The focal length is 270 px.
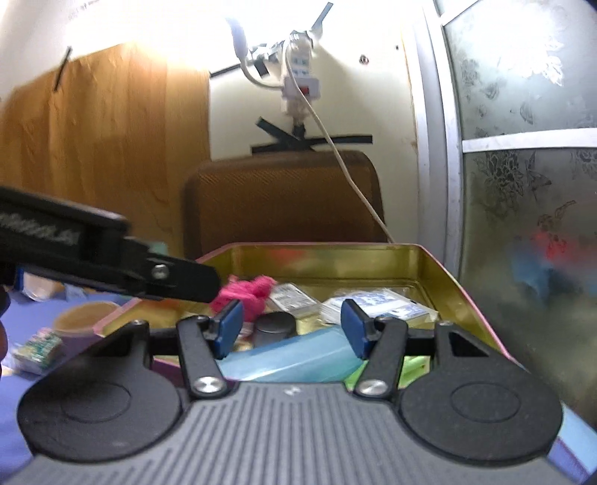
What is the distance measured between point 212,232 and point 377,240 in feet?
0.995

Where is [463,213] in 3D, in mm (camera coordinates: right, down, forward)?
(330, -51, 452)

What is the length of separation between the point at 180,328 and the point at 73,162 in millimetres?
614

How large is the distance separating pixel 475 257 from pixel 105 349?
53.1cm

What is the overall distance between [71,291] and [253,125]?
47.9 centimetres

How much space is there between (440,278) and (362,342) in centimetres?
24.0

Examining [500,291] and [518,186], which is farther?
[500,291]

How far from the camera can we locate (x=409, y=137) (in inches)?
19.96

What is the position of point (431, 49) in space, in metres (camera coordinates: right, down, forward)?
(0.297, -0.401, 0.422)

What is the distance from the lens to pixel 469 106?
380 millimetres

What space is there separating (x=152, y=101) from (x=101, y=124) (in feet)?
0.426

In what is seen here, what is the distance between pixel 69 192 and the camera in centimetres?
47.1

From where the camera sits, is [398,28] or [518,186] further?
[398,28]

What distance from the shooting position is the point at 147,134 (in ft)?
1.525

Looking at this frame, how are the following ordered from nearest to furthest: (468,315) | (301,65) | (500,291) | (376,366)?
(376,366) → (468,315) → (500,291) → (301,65)

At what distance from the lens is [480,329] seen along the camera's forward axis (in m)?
0.159

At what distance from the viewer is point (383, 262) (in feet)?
1.338

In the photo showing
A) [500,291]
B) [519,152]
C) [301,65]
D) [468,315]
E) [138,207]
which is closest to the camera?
[468,315]

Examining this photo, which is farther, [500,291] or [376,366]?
[500,291]

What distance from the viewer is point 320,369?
0.635ft

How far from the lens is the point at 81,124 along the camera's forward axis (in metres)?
0.443

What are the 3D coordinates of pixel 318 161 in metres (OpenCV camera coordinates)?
(0.051, -0.141, 0.478)

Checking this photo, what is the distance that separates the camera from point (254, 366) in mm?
193
